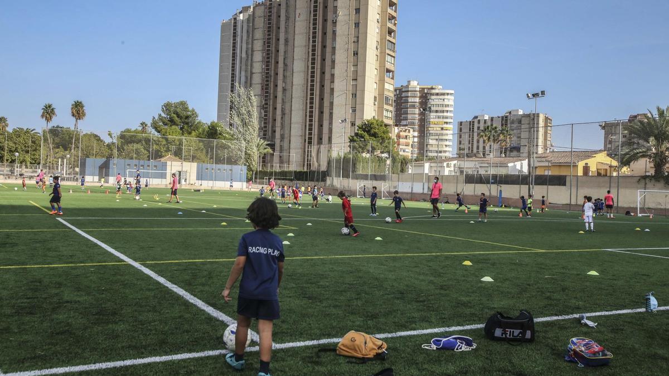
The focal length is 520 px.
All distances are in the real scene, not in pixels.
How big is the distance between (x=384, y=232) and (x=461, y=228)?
4.24 metres

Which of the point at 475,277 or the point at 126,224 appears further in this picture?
the point at 126,224

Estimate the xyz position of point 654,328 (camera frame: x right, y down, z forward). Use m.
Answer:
(3.94, 1.74, 6.41)

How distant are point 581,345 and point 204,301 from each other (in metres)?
4.77

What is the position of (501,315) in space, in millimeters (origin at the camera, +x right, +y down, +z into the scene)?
(1890, 1445, 5887)

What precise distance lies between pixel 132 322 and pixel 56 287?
2.49m

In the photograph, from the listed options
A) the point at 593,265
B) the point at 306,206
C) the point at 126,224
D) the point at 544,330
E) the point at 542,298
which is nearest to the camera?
the point at 544,330

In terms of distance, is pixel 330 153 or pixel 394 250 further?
pixel 330 153

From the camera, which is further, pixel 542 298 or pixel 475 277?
pixel 475 277

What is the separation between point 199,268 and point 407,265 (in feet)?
14.1

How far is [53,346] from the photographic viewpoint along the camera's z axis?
16.8 feet

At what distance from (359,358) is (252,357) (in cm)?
104

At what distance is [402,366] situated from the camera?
16.0 ft

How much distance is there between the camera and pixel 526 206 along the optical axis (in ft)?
108

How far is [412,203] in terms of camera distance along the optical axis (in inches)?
1957

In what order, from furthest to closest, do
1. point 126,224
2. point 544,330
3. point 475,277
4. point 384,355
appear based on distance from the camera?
point 126,224, point 475,277, point 544,330, point 384,355

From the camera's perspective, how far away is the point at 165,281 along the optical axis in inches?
338

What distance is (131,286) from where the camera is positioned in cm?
805

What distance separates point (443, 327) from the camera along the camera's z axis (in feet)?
20.4

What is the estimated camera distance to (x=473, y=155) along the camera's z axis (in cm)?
5516

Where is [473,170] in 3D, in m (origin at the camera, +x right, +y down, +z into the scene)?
(14.09, -1.75, 52.69)

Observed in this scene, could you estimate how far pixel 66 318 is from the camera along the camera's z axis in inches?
242

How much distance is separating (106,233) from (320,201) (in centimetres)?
3126
